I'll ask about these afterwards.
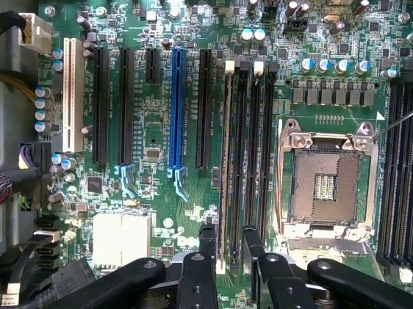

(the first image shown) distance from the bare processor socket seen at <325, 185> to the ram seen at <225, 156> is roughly 8.1 cm
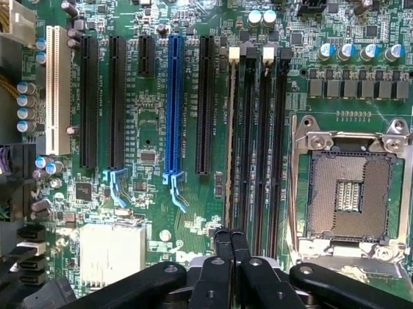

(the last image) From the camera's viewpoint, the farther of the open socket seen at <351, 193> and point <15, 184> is the open socket seen at <351, 193>.
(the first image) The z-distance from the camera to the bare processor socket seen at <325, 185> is 22.4 cm.
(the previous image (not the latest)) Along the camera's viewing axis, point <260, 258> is 11.5 cm out.
